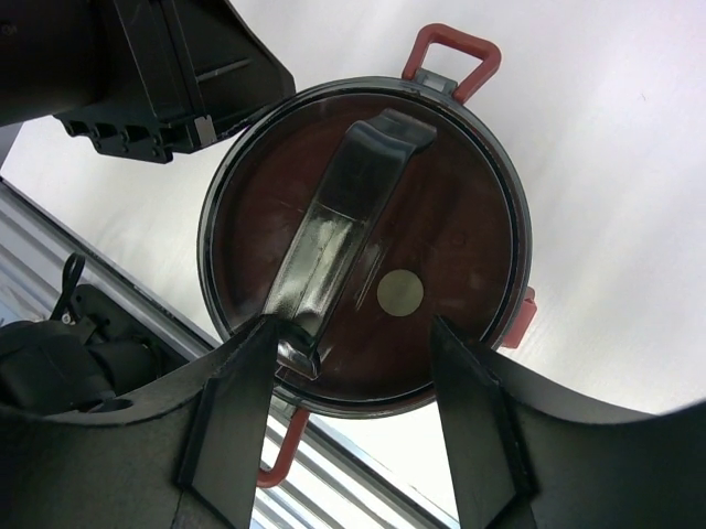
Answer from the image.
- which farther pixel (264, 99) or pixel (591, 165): Pixel (591, 165)
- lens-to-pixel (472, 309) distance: 17.2 centimetres
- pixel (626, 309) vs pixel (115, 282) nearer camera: Pixel (626, 309)
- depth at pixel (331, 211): 14.1 centimetres
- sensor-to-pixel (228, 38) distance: 17.8 centimetres
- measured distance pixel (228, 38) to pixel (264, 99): 3.0 centimetres
